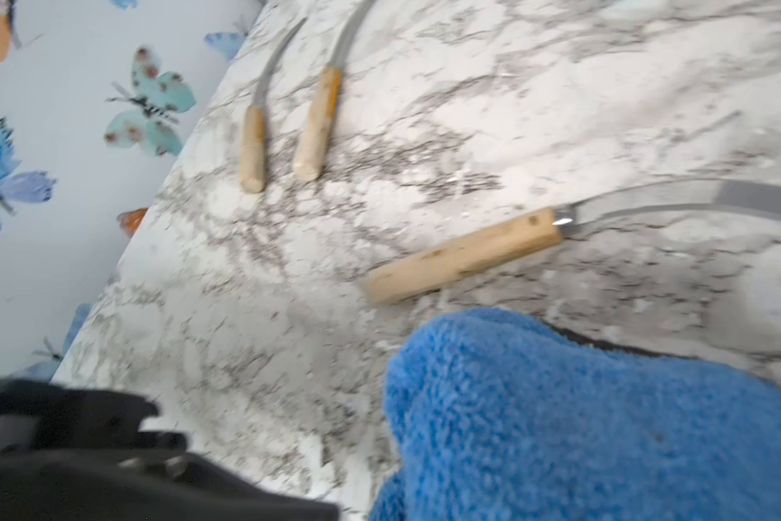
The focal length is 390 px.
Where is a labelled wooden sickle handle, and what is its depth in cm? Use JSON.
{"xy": [525, 234], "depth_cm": 21.9}
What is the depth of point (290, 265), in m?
0.34
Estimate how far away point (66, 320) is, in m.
0.54
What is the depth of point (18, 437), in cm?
11.0
